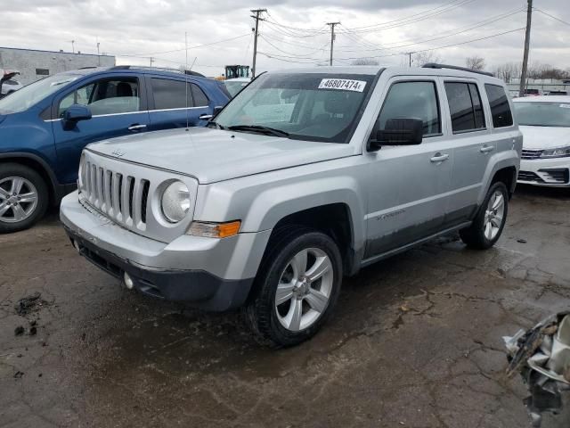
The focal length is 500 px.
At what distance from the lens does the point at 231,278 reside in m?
2.79

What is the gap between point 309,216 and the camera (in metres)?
3.35

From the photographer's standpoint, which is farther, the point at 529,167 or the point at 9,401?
the point at 529,167

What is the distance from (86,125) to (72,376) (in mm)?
3681

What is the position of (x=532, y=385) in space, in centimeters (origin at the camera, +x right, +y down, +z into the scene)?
(99, 68, 200)

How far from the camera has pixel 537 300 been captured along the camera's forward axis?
14.1ft

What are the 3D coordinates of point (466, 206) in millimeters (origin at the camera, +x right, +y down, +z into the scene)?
(1738, -73, 4789)

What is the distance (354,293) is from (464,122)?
191cm

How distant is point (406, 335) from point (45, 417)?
7.71ft

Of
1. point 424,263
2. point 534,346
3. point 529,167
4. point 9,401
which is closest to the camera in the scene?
point 534,346

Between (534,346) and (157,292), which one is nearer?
(534,346)

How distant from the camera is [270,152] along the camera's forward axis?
10.4 feet

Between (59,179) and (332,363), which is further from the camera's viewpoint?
(59,179)

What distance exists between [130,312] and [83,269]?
108cm

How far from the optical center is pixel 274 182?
295cm

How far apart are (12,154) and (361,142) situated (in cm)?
392

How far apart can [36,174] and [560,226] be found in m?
6.73

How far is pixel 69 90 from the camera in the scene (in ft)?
19.2

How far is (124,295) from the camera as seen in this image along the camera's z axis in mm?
4094

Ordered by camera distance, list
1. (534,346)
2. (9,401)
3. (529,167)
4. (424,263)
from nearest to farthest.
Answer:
(534,346), (9,401), (424,263), (529,167)

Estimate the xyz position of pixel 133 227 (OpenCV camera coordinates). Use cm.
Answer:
(-92, 8, 302)

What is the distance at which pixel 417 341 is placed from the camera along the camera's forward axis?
11.6 feet

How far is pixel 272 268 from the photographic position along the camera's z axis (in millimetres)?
2998
